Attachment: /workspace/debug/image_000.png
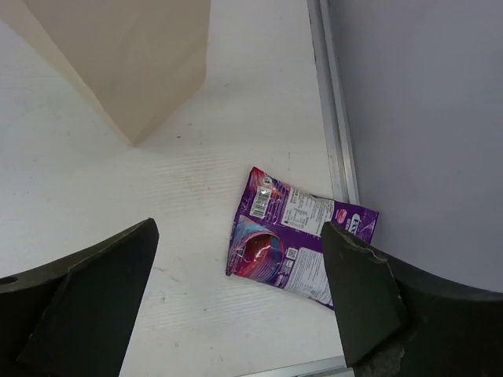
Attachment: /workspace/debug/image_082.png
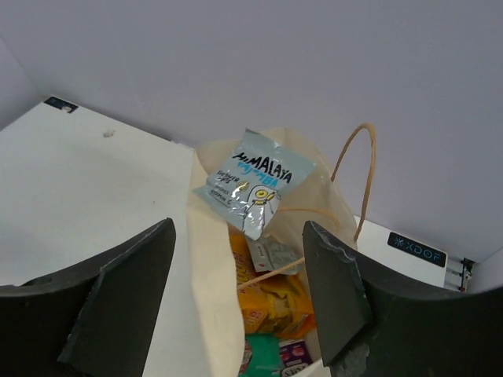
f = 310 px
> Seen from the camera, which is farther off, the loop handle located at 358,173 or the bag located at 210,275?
The loop handle
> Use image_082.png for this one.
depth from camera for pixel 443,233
Roughly 58.5 centimetres
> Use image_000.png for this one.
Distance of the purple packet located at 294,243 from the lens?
Roughly 36.0 centimetres
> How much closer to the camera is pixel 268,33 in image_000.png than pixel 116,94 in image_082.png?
35.1 centimetres
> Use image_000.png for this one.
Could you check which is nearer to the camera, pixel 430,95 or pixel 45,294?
Pixel 45,294
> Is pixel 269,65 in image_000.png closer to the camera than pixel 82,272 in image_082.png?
No
